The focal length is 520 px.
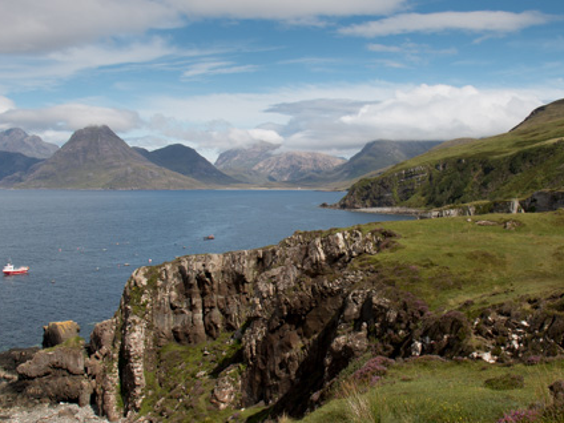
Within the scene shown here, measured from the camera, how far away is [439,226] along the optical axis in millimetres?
60368

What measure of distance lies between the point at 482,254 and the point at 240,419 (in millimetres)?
25253

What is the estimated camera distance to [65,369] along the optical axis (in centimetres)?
6370

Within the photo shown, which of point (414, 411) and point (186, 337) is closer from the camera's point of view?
point (414, 411)

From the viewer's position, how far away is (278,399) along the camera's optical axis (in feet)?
136

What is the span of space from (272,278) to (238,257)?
9550 millimetres

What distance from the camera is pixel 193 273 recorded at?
62.2 metres

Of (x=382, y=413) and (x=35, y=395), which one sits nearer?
(x=382, y=413)

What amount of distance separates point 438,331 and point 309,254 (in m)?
27.0

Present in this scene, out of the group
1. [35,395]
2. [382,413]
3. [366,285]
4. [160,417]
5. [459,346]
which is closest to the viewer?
[382,413]

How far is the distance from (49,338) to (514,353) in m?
66.9

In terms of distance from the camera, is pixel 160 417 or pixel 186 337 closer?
pixel 160 417

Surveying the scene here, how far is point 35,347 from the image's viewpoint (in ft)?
246

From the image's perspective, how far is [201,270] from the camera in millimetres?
62477

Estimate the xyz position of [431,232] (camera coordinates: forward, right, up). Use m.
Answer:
(57.99, 17.18, -2.40)

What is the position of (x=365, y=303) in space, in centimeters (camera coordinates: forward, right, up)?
(3856, 630, -698)

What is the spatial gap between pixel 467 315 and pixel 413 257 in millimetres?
14949

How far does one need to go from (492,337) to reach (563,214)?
38493mm

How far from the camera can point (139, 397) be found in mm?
54687

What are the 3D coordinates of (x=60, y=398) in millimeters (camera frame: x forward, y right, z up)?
(60780, -24594, -20975)

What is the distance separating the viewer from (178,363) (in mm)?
57454

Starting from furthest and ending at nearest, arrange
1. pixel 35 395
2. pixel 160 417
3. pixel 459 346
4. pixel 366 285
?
pixel 35 395 → pixel 160 417 → pixel 366 285 → pixel 459 346

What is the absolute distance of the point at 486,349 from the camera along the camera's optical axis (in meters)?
27.8
